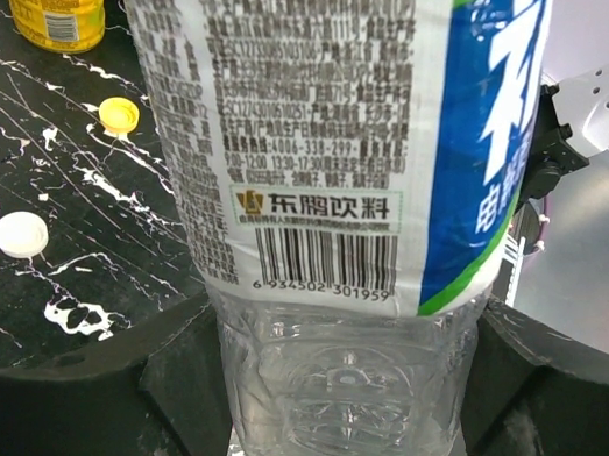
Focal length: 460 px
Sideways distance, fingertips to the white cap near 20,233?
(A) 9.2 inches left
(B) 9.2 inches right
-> (A)
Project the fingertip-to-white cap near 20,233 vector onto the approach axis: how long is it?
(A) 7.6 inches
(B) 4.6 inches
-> (B)
